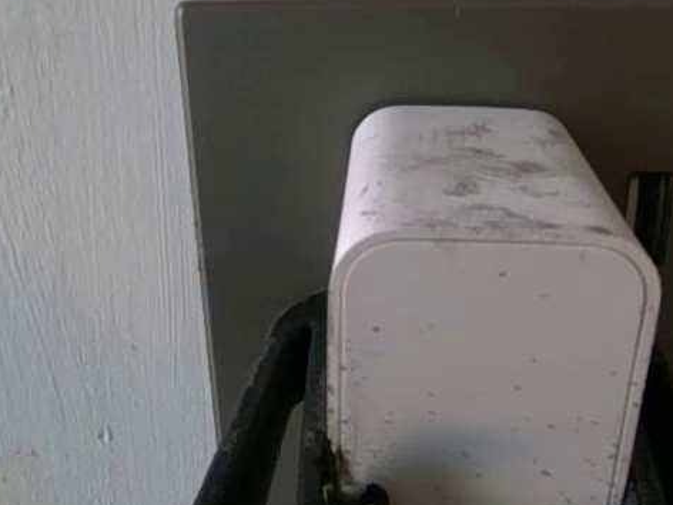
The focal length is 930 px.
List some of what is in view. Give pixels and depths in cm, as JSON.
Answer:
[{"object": "white adapter", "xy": [491, 410], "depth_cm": 9.2}, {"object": "dark grey wall socket", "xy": [531, 67], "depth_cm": 12.3}]

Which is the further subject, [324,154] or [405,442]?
[324,154]

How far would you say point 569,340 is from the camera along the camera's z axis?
89 millimetres

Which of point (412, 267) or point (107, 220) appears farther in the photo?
point (107, 220)

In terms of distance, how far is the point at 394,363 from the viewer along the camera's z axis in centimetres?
9.1

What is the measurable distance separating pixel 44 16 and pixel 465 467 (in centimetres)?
8.5

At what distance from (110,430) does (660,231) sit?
0.092 metres

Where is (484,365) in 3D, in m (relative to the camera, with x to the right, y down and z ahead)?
(0.015, 0.011, 0.091)

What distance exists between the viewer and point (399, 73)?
0.408 feet

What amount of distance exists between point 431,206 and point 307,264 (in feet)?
0.141

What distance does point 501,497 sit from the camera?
0.313 feet

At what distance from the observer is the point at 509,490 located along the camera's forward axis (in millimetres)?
95

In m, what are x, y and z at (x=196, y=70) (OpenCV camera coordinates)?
(-0.018, -0.023, 0.125)

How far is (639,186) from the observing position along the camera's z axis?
0.418 feet

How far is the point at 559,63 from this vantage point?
12.3 cm

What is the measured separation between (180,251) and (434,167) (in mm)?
54

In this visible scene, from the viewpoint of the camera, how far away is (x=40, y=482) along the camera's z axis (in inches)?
6.14
